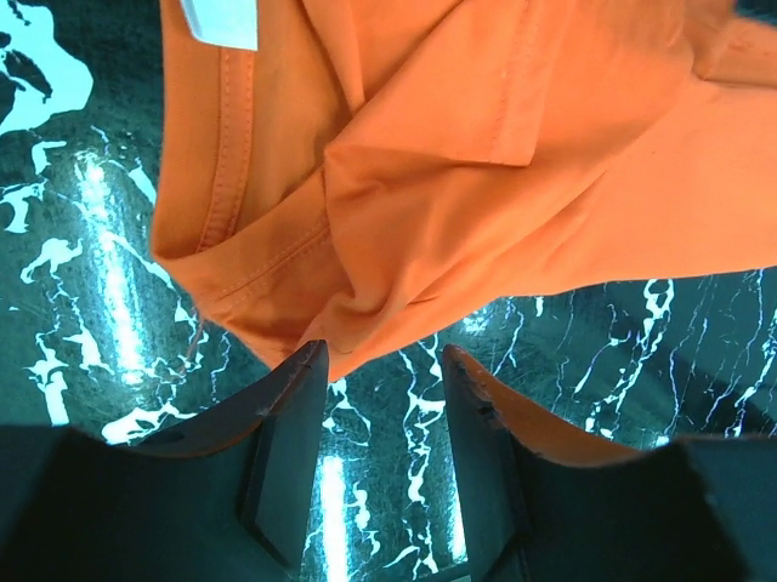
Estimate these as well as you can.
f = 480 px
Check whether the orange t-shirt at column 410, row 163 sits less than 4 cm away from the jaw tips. no
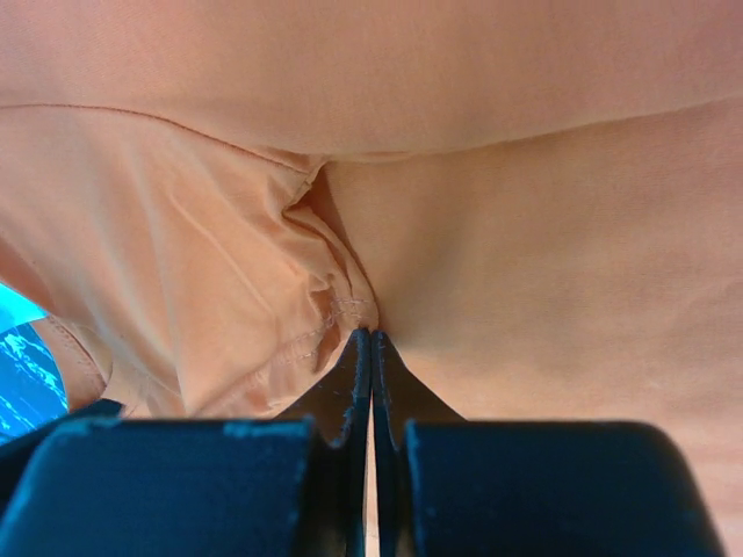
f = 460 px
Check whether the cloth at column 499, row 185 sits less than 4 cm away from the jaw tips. no
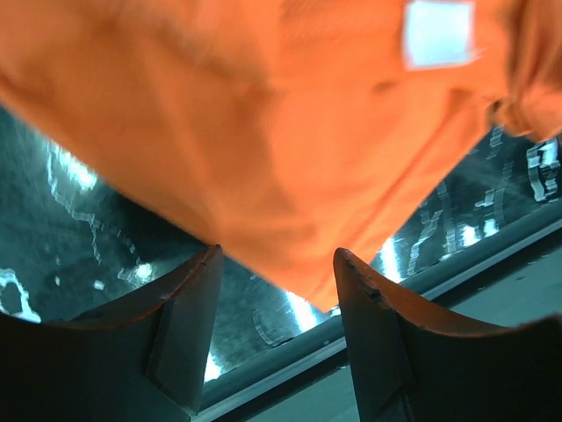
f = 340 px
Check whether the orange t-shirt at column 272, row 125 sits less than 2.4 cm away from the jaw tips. no
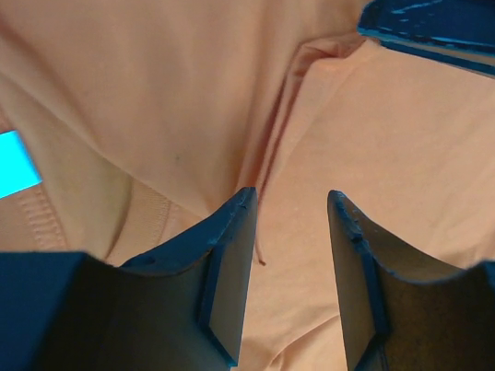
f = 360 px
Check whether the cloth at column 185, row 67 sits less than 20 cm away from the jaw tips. yes
